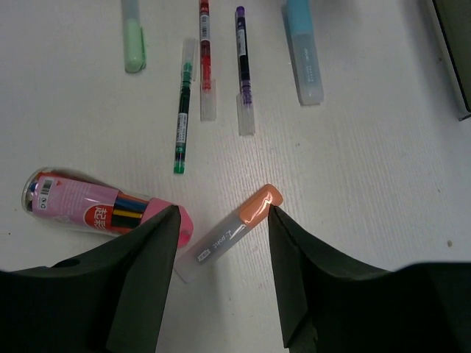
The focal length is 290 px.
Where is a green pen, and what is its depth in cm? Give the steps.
Position in the image: (133, 34)
Edge pixels: (123, 36), (143, 35)
Span in the image = √((143 - 123)² + (36 - 35)²) = 20 px
Real span ≈ 2.0 cm
Distance from the camera = focal length · real span / span in the image = 290 · 2.0 / 20 = 29.0 cm
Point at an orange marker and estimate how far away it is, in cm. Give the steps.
Position in the image: (252, 212)
Edge pixels: (179, 274), (276, 190)
Span in the image = √((276 - 179)² + (274 - 190)²) = 128 px
Real span ≈ 11.7 cm
Distance from the camera = focal length · real span / span in the image = 290 · 11.7 / 128 = 26.5 cm
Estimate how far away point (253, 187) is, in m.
0.284
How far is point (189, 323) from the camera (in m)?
0.258
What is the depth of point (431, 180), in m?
0.304
